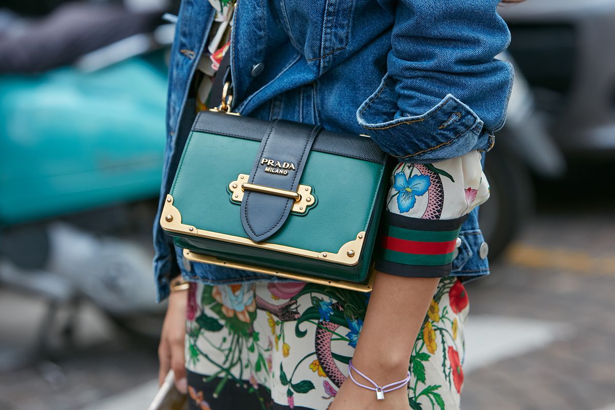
How much more depth does pixel <206, 337> have than the denim cuff at <422, 128>?
Answer: 22.7 centimetres
i need the depth for the red and green striped cuff at <417, 246>
Answer: 104.3 centimetres
Depth to the purple cord bracelet at <375, 386>, please.
Answer: 104.8 centimetres
What's the distance to the gold clasp at <298, 196> from the camera position?
Answer: 105.3 centimetres
Need depth of pixel <392, 224> from the camera.
Answer: 105.6 centimetres
how far between the green prada handbag at <278, 199> and the gold metal corner trim at <337, 257>
Answer: 8.2 centimetres
